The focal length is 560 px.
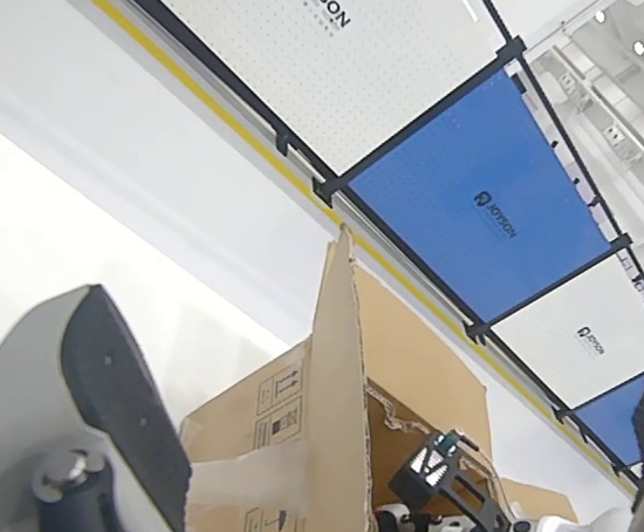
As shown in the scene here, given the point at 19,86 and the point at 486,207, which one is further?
the point at 486,207

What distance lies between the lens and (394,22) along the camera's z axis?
7.635 feet

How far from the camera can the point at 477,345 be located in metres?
3.41

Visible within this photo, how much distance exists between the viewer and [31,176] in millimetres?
560

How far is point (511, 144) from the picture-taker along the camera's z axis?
8.664 feet

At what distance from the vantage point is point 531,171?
8.961 feet

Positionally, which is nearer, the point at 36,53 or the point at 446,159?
the point at 36,53

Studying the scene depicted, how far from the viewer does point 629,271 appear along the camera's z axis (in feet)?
10.15

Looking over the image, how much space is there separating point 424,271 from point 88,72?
6.331 ft

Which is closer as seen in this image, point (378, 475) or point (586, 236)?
point (378, 475)

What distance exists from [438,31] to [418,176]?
27.08 inches

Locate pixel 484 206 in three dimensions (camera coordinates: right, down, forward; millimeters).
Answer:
(849, -313, 2872)

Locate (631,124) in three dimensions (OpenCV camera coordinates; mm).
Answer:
(4051, -1878, 6983)

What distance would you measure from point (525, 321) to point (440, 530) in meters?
3.11

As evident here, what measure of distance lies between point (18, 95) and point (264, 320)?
0.93m

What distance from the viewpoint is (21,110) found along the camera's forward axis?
5.099 feet

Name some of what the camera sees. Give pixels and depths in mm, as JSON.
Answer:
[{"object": "box", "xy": [267, 529], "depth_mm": 348}]

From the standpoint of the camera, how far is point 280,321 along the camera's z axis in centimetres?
195.2
